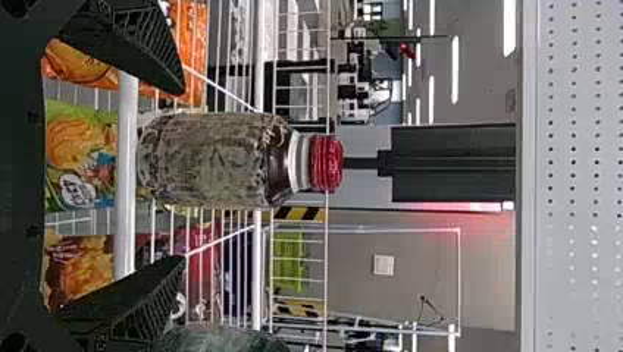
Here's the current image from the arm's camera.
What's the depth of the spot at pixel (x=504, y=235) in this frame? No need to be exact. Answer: ~189cm.
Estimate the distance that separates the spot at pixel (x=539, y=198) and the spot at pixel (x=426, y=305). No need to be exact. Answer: ~176cm.
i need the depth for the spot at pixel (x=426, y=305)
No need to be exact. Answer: ~192cm.
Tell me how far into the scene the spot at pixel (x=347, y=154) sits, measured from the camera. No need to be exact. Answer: ~210cm.
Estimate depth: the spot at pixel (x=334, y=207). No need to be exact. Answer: ~210cm.
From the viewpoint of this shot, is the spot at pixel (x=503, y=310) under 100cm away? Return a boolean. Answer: False
